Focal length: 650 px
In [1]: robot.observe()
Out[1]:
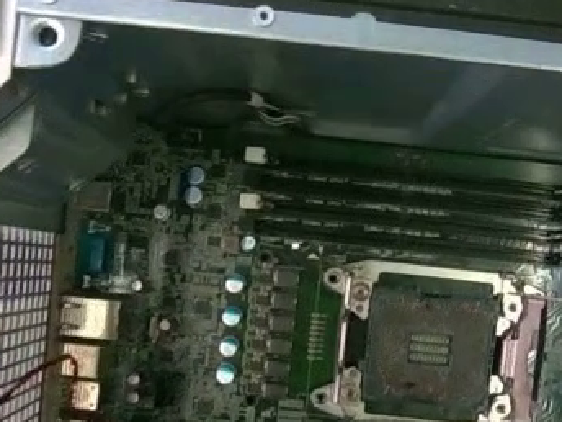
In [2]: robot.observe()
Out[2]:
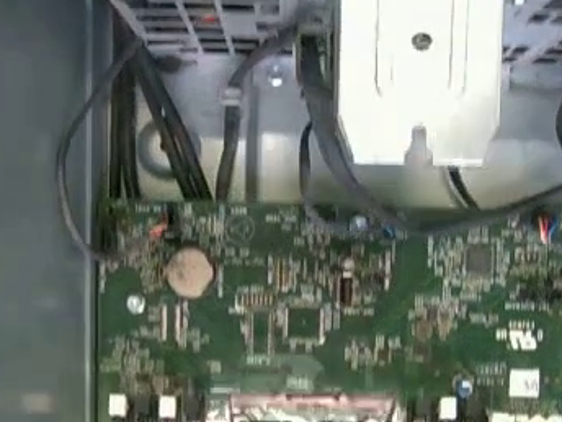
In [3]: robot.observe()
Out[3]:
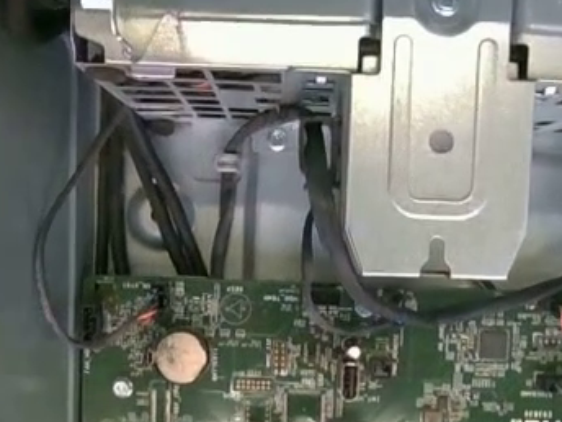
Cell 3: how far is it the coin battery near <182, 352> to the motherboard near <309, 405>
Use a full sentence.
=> The coin battery near <182, 352> and the motherboard near <309, 405> are 0.055 m apart.
